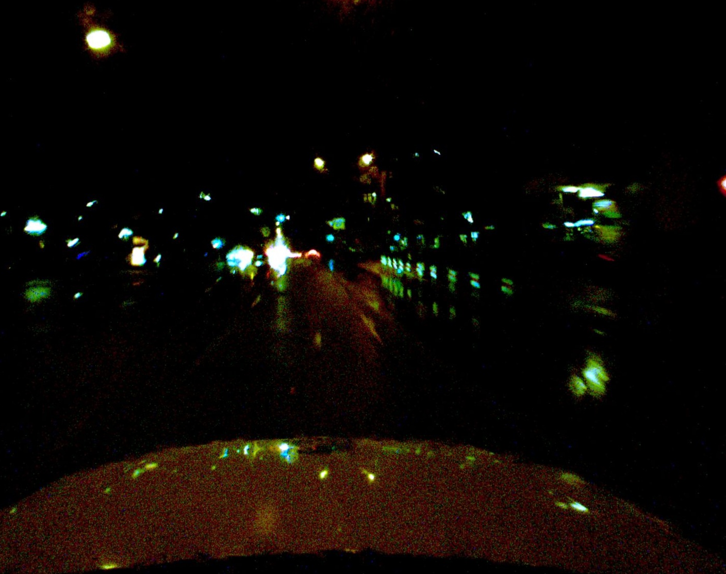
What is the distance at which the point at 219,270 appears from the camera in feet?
213

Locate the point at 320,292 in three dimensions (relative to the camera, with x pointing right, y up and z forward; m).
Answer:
(-1.27, -0.17, 14.71)

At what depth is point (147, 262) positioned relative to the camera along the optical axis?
4542cm

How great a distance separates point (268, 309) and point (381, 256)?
67.1 feet

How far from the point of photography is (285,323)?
29.6ft

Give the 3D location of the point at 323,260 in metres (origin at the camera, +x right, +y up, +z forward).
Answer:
(-4.75, 3.01, 57.71)

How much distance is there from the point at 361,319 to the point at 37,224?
91.8ft

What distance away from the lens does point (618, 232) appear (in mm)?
16059

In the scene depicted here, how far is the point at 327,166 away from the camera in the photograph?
5623 centimetres

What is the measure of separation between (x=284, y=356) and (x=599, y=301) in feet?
19.7

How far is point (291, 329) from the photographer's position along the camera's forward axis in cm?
831

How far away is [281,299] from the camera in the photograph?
512 inches

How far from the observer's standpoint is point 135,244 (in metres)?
44.8

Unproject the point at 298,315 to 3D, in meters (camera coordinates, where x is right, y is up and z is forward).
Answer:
(-1.32, -0.57, 10.11)

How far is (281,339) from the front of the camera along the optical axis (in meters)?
7.55

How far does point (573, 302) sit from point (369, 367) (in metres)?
5.12

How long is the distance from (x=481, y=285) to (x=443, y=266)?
2.24m
